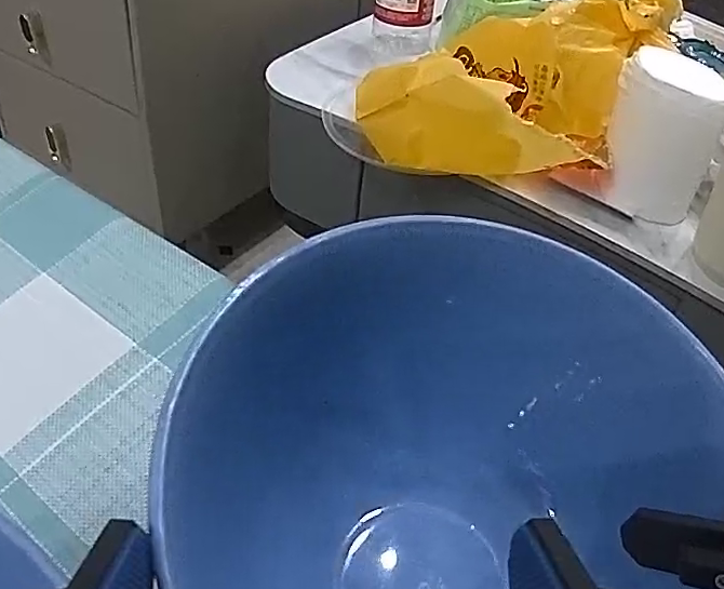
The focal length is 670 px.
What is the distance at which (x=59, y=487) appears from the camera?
0.733ft

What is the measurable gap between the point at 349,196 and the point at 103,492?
0.460 meters

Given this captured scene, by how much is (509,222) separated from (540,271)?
357mm

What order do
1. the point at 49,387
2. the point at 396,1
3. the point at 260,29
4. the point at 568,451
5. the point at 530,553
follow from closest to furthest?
the point at 530,553, the point at 568,451, the point at 49,387, the point at 396,1, the point at 260,29

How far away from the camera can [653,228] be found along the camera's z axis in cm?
51.2

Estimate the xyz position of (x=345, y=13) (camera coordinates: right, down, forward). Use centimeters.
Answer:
(-1.9, -37.0, 81.6)

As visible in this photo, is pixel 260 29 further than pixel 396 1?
Yes

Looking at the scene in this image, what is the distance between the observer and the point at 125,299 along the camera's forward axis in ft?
0.958

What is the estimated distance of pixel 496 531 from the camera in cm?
20.9

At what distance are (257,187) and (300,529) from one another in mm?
719

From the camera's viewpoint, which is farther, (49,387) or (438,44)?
(438,44)

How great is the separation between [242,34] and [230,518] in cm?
64.4

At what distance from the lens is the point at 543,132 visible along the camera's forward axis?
437 millimetres

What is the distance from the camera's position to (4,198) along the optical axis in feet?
1.115

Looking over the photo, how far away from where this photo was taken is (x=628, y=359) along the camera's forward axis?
0.200 meters

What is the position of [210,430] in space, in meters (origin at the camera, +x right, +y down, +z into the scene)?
(-0.038, 0.034, 0.160)

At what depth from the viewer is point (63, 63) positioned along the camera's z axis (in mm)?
703

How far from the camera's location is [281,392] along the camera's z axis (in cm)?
18.7

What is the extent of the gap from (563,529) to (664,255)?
354 mm

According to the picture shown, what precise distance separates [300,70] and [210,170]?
0.194 m

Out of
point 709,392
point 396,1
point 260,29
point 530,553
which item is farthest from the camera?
point 260,29

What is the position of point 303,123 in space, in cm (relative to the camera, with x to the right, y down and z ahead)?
(-5.5, -16.4, 61.9)

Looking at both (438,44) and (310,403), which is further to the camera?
(438,44)
